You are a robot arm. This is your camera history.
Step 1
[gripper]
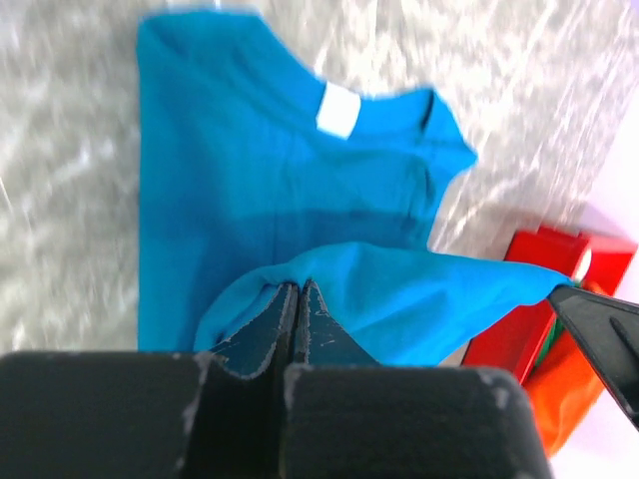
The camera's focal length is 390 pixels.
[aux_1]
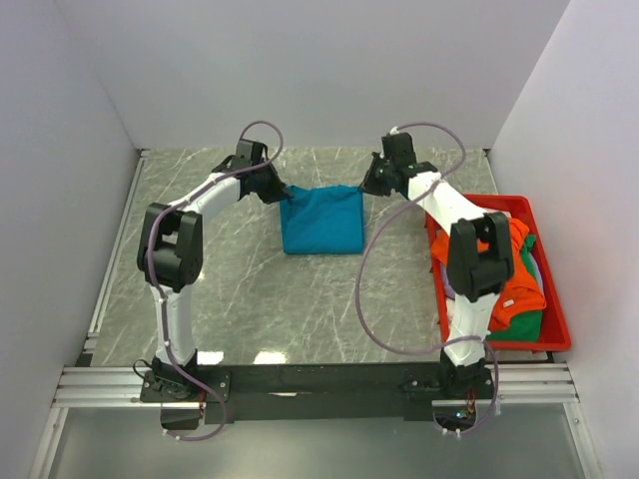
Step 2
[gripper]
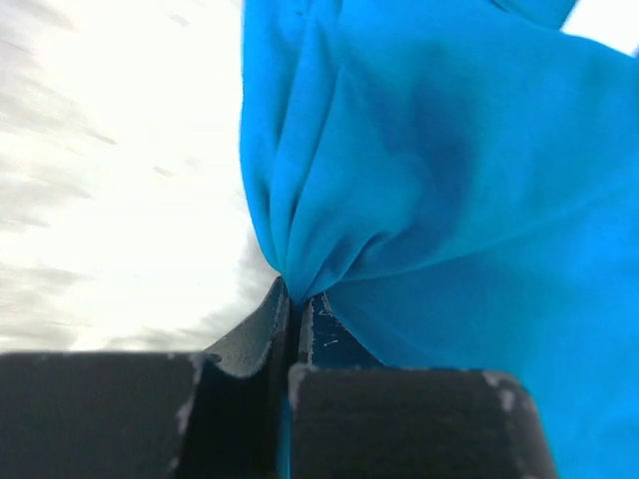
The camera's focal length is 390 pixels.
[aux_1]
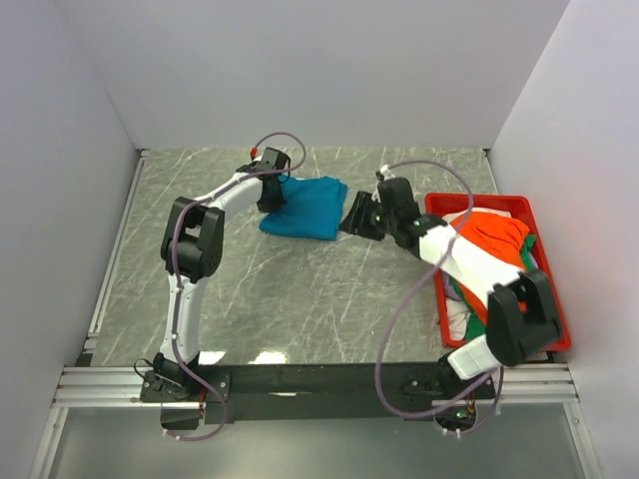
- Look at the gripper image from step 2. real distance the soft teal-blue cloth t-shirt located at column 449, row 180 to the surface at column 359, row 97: 44mm
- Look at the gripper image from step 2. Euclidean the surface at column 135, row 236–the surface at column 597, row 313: 189mm
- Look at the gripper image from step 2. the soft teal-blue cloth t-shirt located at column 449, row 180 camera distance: 143mm
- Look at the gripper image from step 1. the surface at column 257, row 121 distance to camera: 197mm
